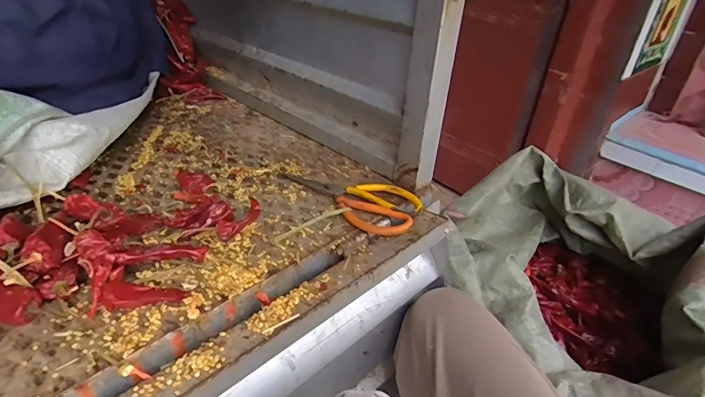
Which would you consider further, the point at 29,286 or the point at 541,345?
the point at 541,345

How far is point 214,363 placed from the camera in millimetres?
334

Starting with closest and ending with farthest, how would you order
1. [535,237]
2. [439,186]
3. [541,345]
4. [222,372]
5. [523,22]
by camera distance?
[222,372] < [541,345] < [535,237] < [523,22] < [439,186]

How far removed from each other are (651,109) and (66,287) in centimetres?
151.8

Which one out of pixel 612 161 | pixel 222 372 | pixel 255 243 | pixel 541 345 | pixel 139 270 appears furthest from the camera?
pixel 612 161

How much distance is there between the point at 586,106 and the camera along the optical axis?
44.35 inches

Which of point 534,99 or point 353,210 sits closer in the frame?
point 353,210

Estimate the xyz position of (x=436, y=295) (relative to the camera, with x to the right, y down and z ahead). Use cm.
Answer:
(10.8, 12.5, 52.8)

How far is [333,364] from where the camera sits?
19.52 inches

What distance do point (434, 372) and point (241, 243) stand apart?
0.263 metres

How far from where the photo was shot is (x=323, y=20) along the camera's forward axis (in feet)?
1.906

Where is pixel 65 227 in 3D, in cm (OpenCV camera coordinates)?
(-28.1, 2.9, 40.3)

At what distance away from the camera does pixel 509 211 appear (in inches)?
34.49

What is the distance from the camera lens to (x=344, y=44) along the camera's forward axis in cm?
58.2

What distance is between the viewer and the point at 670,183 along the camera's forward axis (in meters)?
1.134

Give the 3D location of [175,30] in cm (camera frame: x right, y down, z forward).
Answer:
(-36.5, -34.7, 84.9)

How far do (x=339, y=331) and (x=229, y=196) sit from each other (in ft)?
0.716

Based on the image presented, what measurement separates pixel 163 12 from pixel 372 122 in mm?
552

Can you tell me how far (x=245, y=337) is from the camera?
35.9 cm

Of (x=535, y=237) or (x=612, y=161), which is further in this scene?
(x=612, y=161)

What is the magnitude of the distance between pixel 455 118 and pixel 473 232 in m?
0.629

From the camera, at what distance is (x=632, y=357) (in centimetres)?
73.8

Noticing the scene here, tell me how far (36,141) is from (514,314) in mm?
691
